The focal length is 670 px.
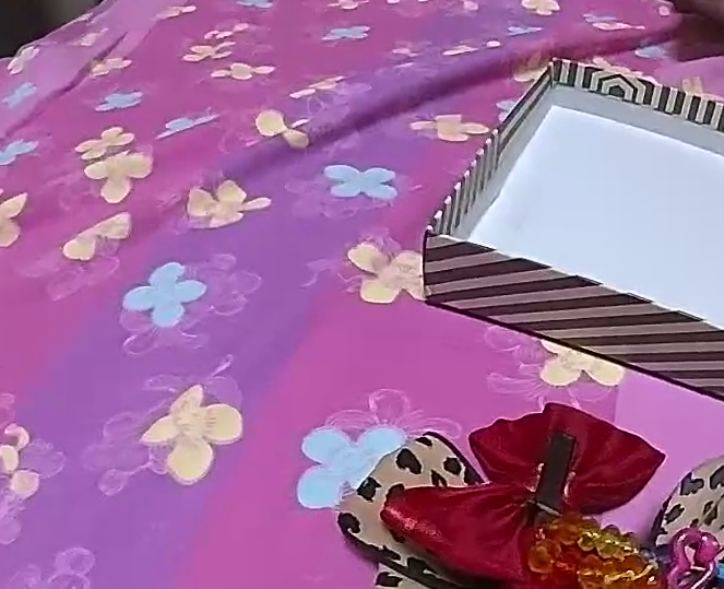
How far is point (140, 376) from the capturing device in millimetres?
268

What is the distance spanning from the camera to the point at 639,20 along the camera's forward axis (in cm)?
58.5

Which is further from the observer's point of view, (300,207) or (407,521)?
(300,207)

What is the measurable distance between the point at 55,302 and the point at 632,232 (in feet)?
0.95

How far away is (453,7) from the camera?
0.61m

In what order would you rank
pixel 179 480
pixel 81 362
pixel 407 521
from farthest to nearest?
pixel 81 362
pixel 179 480
pixel 407 521

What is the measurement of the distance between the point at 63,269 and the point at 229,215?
9.0 cm

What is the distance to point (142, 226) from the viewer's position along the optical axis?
1.113 feet

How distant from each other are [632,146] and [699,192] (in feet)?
0.18

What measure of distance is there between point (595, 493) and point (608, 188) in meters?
0.21

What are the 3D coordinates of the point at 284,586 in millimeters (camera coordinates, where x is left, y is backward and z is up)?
(26, -197, -91)

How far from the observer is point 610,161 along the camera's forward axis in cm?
38.2

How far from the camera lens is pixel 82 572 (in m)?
0.20

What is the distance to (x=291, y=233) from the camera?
0.34 metres

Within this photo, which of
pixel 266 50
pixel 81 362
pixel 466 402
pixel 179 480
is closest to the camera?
pixel 179 480

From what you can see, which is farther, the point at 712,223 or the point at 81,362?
the point at 712,223

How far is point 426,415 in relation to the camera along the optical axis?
24.6 cm

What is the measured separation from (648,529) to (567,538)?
6.3 cm

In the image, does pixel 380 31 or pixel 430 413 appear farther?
pixel 380 31

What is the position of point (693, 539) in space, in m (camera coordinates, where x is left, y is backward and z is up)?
(-0.098, -0.170, -0.068)

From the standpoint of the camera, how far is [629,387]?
0.832 ft

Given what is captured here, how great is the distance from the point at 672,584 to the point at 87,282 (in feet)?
0.93

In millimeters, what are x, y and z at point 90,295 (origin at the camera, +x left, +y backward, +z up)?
(130, -307, 5)
